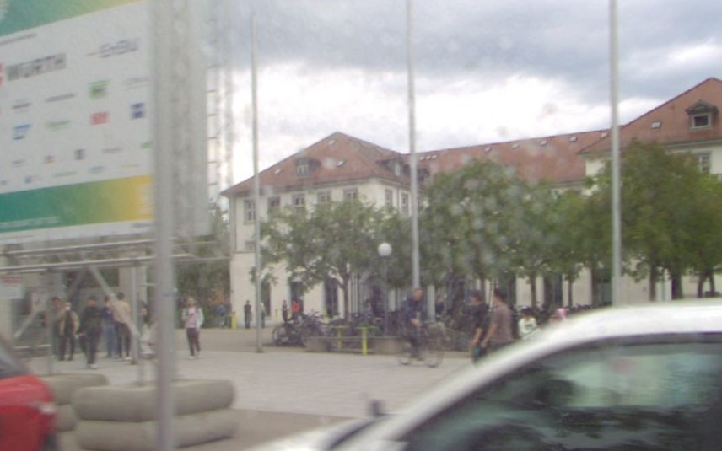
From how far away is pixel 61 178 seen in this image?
927 centimetres

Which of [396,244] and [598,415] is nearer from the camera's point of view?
[598,415]

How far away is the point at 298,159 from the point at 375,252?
1669 inches

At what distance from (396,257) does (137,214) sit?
19.8m

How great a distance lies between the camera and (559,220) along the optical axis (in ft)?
101

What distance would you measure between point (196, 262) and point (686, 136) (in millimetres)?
52124

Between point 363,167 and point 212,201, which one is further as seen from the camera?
point 363,167

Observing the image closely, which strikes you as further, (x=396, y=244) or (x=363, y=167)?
(x=363, y=167)

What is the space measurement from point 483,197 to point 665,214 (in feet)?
21.1

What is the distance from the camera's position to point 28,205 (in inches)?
372

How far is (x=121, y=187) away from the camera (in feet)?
28.9

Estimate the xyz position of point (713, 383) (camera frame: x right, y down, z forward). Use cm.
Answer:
(98, 42, 230)

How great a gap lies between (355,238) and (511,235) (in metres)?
6.27

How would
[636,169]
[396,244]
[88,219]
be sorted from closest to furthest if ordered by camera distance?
[88,219] < [636,169] < [396,244]

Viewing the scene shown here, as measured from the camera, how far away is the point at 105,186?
889 cm

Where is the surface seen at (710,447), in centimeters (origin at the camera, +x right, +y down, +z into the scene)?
(146, 89, 343)

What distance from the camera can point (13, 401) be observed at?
474cm

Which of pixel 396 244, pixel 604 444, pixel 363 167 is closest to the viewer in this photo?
pixel 604 444

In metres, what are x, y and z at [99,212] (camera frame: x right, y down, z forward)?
(-2.84, -0.14, 8.96)

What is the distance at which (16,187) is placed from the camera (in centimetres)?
957

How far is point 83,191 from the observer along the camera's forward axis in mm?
9070

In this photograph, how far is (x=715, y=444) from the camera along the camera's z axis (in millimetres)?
3419

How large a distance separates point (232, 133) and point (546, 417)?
20.0ft
